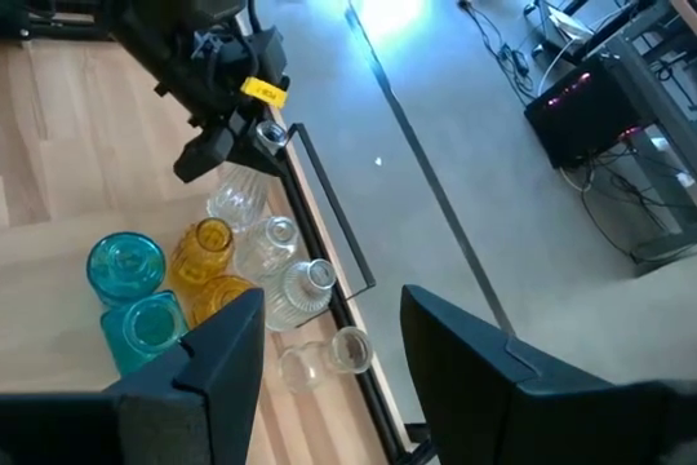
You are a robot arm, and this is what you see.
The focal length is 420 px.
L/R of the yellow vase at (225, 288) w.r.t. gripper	left
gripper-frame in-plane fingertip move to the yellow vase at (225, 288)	left: 79 mm, down: 135 mm
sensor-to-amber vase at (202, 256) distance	403 mm
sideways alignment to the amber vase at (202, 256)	left: 101 mm
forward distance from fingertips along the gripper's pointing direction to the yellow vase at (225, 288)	261 mm
